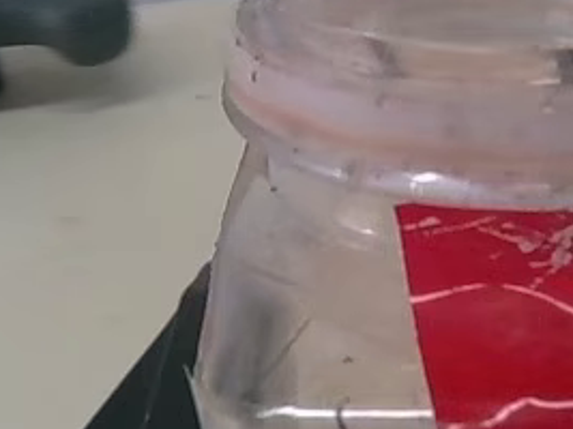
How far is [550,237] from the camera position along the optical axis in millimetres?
62

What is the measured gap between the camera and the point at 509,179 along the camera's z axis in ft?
0.208

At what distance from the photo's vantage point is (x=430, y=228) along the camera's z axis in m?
0.063

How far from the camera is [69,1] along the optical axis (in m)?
0.380

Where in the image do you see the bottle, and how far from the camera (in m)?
[496, 378], 0.058 m

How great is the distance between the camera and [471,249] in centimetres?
6.2

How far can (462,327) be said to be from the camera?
60mm

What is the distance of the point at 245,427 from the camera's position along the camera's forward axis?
0.204 feet

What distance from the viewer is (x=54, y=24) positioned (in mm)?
377
